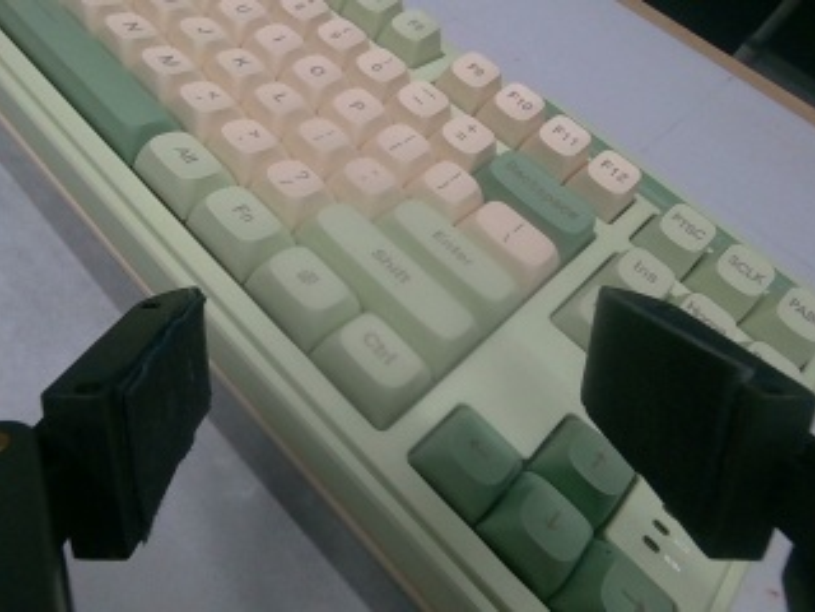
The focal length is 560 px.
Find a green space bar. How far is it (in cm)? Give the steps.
Location: (108, 95)
Edges: (57, 85), (100, 45)
Apparent span = √((100 - 57)² + (85 - 45)²) = 59 px
Physical span ≈ 1.7 cm
Distance = focal length · physical span / apparent span = 560 · 1.7 / 59 = 16.1 cm
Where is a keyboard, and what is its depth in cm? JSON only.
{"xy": [306, 161], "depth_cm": 15.4}
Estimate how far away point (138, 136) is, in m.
0.143
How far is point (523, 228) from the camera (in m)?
0.152
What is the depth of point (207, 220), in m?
0.133
